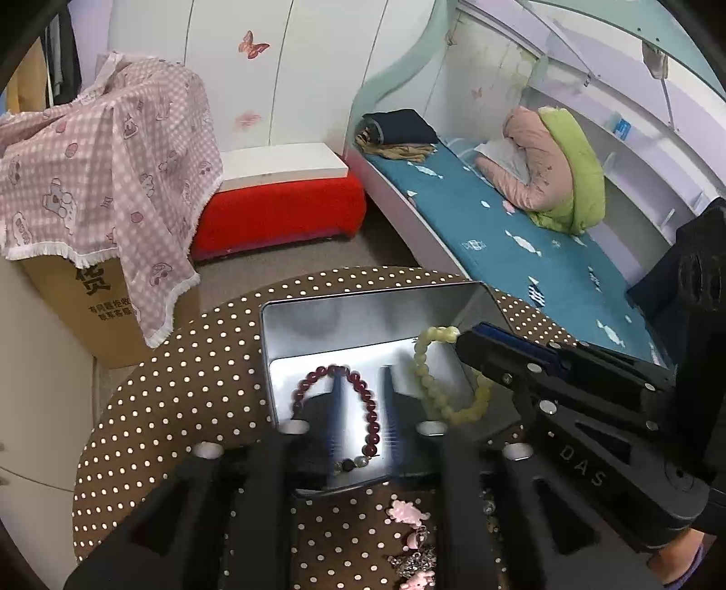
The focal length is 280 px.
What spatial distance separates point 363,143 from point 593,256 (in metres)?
1.298

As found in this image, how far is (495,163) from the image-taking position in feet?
3.813

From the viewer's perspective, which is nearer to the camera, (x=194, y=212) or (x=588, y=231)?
(x=194, y=212)

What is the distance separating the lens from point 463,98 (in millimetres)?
1223

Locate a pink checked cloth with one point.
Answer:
(105, 173)

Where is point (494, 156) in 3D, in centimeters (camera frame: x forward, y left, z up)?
(115.7, -64.8, 73.7)

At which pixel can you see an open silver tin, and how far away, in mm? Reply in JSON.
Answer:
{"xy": [363, 318], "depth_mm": 170}

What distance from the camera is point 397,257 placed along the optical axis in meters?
1.376

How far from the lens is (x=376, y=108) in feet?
3.740

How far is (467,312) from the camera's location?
0.631ft

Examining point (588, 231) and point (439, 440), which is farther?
point (588, 231)

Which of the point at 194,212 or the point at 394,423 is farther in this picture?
the point at 194,212

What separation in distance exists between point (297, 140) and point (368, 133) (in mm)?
347

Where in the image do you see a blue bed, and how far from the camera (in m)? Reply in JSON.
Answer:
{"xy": [522, 245], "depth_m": 0.927}

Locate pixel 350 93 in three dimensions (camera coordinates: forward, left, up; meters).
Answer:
(1.046, 0.066, 0.987)

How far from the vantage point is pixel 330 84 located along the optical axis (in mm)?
970

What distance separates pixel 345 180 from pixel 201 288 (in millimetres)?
743

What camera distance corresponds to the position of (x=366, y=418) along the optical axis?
170 millimetres

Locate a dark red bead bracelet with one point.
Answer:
[373, 422]

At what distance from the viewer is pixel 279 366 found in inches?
7.09

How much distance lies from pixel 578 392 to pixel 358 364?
0.470 ft

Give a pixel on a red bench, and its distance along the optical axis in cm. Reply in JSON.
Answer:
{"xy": [282, 213], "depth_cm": 104.6}

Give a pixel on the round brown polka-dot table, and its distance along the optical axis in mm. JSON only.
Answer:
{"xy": [182, 386], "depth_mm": 157}
